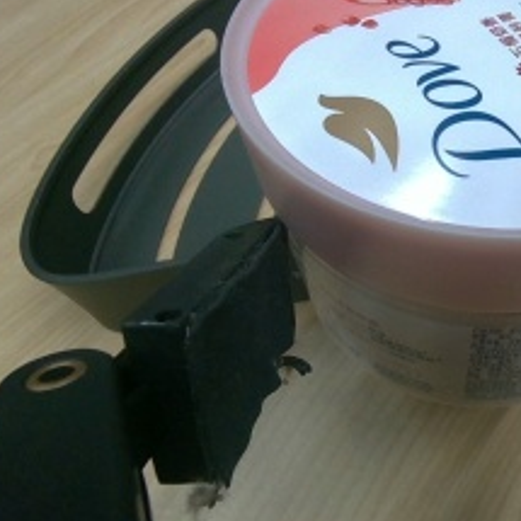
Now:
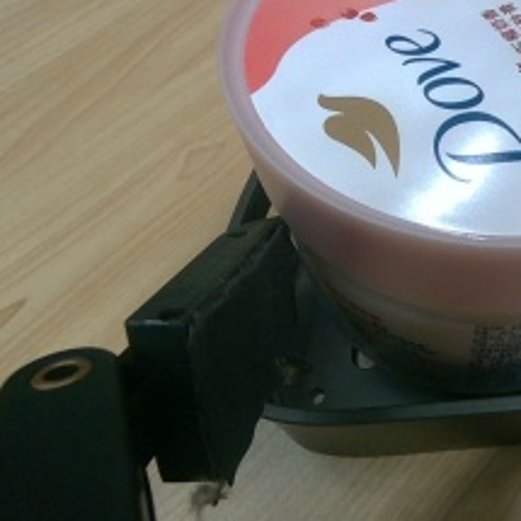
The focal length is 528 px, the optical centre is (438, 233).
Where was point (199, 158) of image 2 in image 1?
[49, 153]
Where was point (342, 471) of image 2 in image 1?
hidden
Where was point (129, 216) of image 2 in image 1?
out of view
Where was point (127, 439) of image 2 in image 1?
on the gripper
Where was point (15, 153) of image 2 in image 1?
out of view
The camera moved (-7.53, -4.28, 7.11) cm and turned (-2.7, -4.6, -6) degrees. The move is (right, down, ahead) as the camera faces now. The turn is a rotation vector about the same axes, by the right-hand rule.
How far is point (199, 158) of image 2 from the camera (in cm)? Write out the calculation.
In image 1: (49, 153)
Lens distortion: too large to triangulate
Depth ≈ 20.0 cm
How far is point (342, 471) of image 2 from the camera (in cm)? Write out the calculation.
In image 1: hidden, so can't triangulate
Depth ≈ 13.9 cm
